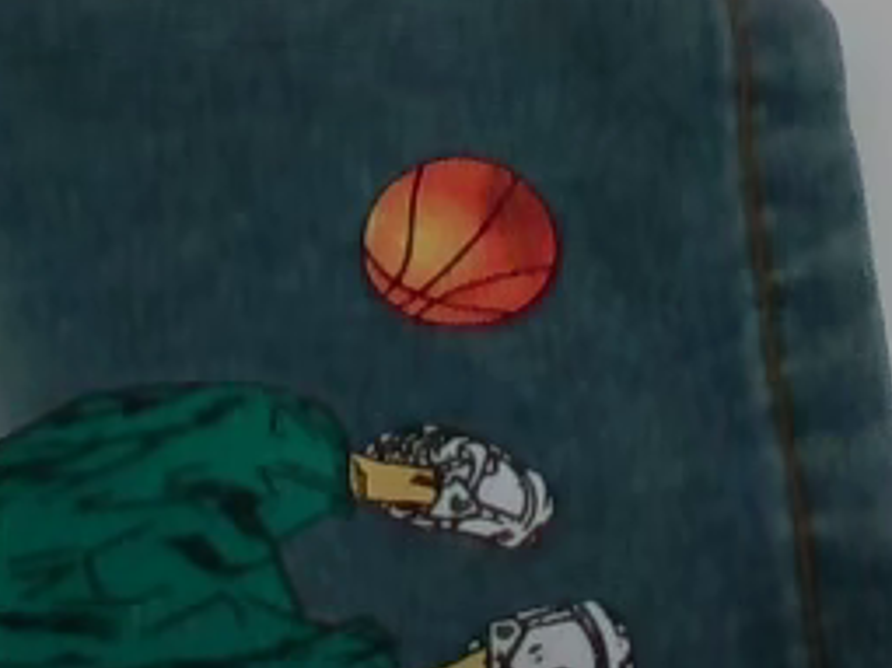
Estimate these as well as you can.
> how wide the ball at pixel (463,243) is? Roughly is fine.
0.03 m.
